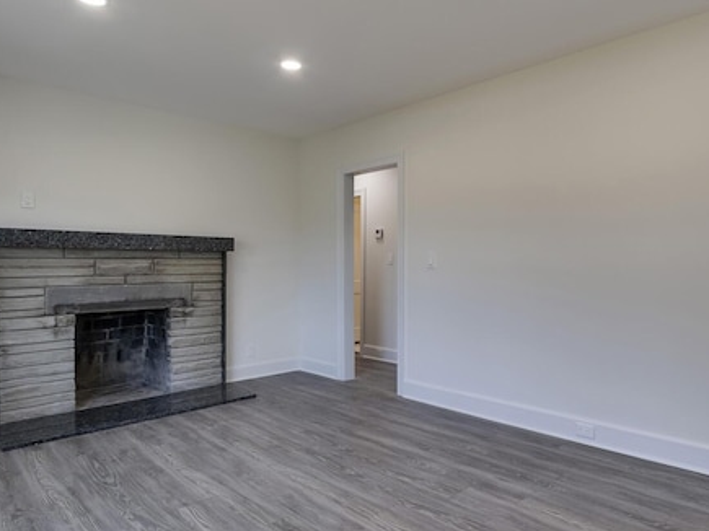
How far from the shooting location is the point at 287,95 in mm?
4075

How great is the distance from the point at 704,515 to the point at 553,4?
263cm

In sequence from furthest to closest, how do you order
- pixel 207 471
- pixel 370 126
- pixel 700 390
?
pixel 370 126 → pixel 207 471 → pixel 700 390

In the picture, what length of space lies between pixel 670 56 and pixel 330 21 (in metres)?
1.97

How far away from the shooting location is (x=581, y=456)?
2.78 meters

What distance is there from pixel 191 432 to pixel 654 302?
125 inches

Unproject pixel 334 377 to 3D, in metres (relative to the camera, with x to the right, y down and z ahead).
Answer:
(-0.17, 1.14, 5.06)

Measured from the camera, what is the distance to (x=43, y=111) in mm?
4115

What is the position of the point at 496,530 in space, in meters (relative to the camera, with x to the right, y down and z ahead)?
(0.63, 1.16, 2.08)

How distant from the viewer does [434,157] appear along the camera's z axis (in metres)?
4.00

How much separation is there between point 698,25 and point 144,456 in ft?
13.4

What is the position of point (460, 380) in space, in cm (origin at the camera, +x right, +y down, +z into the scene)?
(86, 91, 380)

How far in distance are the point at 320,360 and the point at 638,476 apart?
133 inches

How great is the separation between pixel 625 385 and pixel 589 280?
26.3 inches

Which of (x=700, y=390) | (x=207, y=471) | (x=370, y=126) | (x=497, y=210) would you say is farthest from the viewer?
(x=370, y=126)

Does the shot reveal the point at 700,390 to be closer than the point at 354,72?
Yes

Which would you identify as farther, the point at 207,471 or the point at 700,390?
the point at 207,471

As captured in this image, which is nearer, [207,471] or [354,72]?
[207,471]

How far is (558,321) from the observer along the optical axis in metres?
3.11

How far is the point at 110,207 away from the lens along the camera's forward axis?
14.6ft

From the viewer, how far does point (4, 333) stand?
3856 millimetres

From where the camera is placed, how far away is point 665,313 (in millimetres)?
2589

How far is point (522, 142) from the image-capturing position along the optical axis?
3.33m
